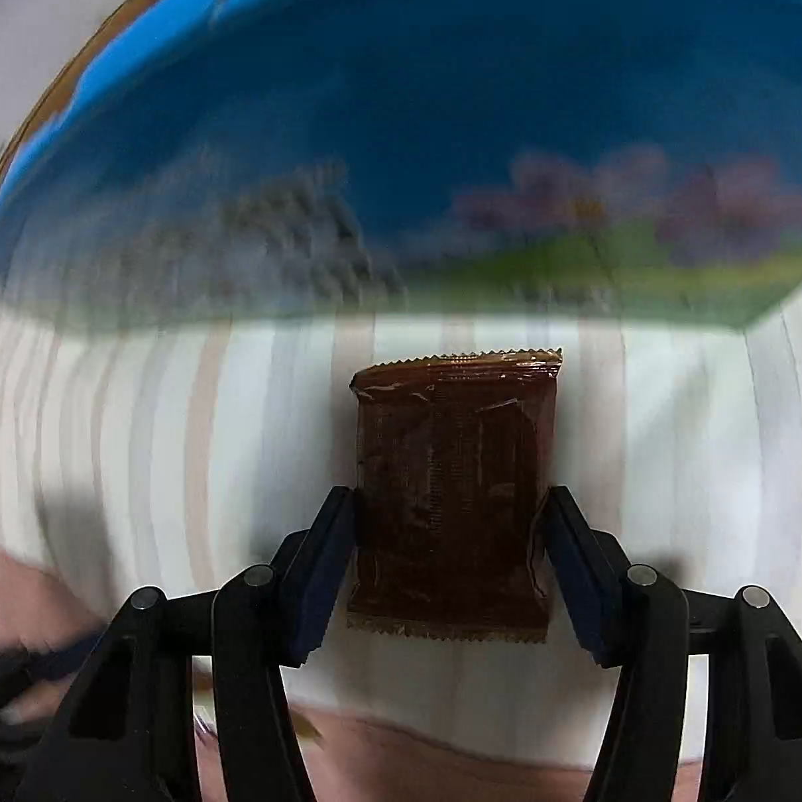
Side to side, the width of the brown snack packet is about 4.7 cm.
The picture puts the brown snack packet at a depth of 9.9 cm.
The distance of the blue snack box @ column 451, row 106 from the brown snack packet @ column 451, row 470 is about 7.9 cm.
